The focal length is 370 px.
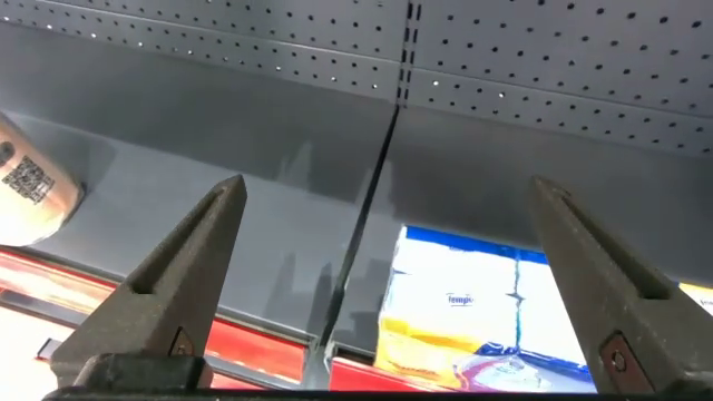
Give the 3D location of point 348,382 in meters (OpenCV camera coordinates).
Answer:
(-0.006, 0.143, 0.283)

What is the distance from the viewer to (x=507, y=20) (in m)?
0.354

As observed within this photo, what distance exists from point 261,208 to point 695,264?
40.2cm

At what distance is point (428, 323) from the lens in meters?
0.145

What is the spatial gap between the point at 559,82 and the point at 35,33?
71.7cm

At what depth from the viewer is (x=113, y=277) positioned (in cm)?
31.1

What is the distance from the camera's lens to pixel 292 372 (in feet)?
0.998

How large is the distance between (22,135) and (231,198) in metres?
0.288

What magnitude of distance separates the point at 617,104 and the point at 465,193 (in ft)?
0.647

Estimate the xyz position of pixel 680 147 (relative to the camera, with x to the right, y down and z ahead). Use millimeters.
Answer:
(359, -58, 401)

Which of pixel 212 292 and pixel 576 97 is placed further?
pixel 576 97

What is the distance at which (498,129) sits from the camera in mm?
415

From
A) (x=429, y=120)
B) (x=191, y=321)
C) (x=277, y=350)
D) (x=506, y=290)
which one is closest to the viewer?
(x=191, y=321)

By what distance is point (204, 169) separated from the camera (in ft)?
1.245

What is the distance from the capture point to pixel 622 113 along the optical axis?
39.3 cm

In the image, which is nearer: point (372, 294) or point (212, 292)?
point (212, 292)

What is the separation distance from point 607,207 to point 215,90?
17.92 inches

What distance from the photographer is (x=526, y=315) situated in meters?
0.144

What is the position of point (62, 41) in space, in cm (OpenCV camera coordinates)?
(-42.0, -22.7, 51.7)

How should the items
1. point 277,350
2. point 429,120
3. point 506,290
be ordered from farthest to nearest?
point 429,120 > point 277,350 > point 506,290

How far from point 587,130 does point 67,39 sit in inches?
27.82

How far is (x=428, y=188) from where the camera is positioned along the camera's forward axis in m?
0.369

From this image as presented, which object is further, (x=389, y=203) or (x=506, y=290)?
(x=389, y=203)
